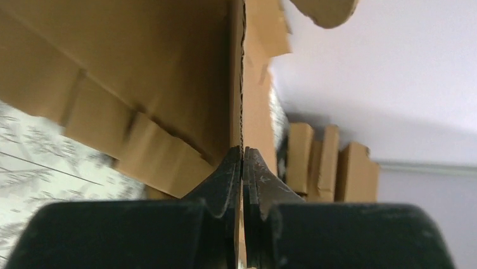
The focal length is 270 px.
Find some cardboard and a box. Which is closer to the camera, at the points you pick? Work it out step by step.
Cardboard: at (301, 131), depth ≈ 73.2 cm
Box: at (113, 40), depth ≈ 24.4 cm
Depths: 24.4 < 73.2
Closer to the camera: box
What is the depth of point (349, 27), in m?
0.523
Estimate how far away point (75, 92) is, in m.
0.208
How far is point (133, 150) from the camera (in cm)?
26.1
